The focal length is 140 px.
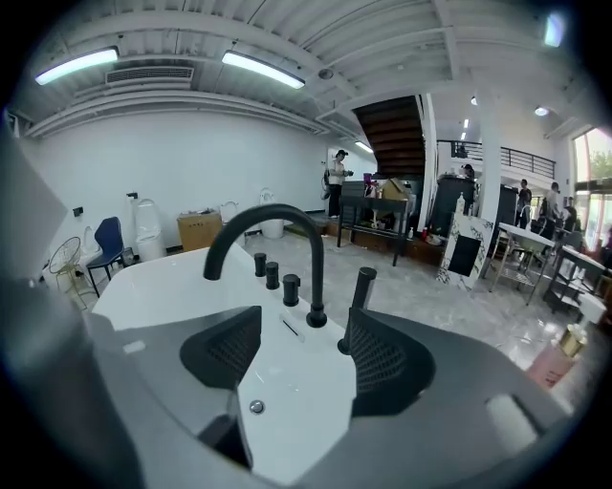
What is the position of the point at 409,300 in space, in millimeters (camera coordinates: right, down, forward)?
(980, 561, 1135)

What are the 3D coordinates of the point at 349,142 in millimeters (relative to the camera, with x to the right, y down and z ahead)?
(1596, -3576, 4554)

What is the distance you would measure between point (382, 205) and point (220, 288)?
77.23 inches

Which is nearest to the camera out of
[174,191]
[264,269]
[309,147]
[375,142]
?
[264,269]

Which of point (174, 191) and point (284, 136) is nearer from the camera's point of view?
point (174, 191)

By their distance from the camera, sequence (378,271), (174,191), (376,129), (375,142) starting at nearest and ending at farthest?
(378,271) → (174,191) → (376,129) → (375,142)

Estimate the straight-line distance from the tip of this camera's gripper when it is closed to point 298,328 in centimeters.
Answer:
29.2

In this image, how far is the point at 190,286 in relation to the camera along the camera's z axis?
706 mm

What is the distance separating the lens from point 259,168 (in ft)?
9.297

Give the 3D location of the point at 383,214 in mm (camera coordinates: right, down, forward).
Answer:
(1281, -435, 2180)

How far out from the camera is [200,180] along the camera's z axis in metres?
2.143

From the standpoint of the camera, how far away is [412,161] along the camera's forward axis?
283.6 cm

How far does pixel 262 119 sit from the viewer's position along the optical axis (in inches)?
99.79

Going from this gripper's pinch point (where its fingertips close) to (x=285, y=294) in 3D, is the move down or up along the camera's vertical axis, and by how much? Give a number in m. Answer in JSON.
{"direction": "down", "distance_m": 0.101}

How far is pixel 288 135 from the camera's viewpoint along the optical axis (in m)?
3.033

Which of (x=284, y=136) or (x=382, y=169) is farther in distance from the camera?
(x=382, y=169)

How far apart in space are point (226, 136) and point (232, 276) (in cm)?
289.2

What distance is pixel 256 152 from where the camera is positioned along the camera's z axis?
2.691 meters

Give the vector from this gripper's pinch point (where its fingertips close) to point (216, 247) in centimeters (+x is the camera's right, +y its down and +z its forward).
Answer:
(-10.3, -4.5, 5.5)

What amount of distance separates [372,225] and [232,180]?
2.694 m

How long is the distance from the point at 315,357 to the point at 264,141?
3.560 m

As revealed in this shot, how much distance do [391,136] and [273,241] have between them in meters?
3.505

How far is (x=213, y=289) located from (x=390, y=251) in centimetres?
244.5

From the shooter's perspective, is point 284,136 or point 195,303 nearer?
point 195,303

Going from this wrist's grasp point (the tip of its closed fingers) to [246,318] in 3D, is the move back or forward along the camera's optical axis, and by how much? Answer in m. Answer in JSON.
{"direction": "back", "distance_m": 0.041}

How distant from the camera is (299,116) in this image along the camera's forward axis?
2.573 m

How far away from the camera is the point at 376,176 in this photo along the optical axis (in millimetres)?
2874
